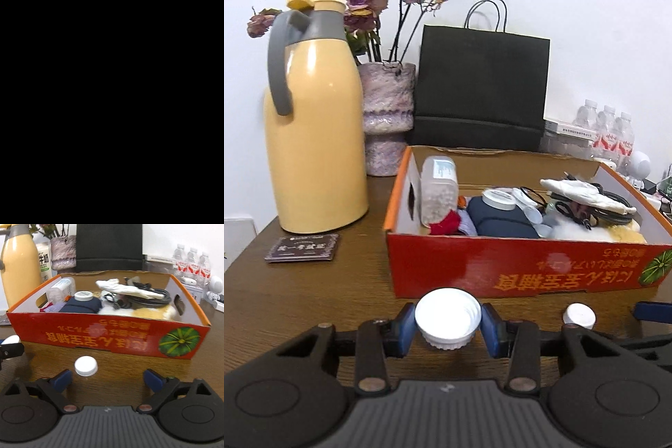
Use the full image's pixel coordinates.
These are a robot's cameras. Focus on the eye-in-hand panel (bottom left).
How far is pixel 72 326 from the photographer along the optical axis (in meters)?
0.166

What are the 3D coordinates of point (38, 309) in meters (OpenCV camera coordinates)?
(-0.166, -0.060, 0.254)

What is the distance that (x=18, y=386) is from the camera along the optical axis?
64 millimetres

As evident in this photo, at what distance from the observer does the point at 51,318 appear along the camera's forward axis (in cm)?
16.2

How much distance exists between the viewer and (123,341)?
17.2 centimetres

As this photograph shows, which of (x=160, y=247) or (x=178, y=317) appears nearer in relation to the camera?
(x=178, y=317)

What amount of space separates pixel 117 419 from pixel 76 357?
150 mm

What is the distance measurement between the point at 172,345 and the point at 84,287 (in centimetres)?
30.1

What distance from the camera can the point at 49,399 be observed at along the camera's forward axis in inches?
2.37

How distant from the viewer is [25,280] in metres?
0.281

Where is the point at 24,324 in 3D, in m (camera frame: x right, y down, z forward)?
(-0.146, -0.021, 0.179)

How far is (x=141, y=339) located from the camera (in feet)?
0.539

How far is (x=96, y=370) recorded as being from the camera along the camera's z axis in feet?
0.541

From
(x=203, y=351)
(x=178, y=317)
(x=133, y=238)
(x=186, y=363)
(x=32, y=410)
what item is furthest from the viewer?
(x=133, y=238)

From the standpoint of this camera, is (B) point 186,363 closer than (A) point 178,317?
Yes

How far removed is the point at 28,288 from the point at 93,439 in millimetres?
397

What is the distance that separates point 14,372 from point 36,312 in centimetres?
10.1
